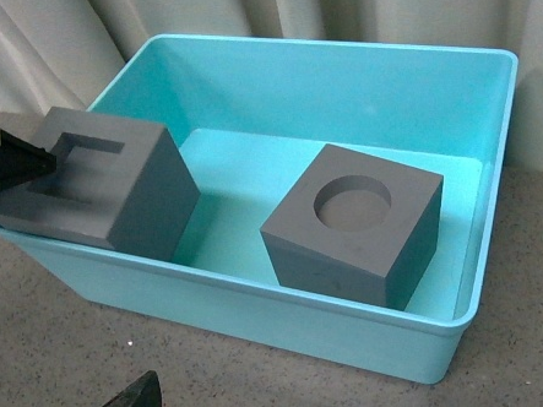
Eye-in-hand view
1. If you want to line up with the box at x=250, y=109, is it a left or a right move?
Relative to my fingers, the box at x=250, y=109 is on my left.
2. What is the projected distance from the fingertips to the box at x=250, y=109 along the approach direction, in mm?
The gripper's remaining advance to be level with the box at x=250, y=109 is 420 millimeters.
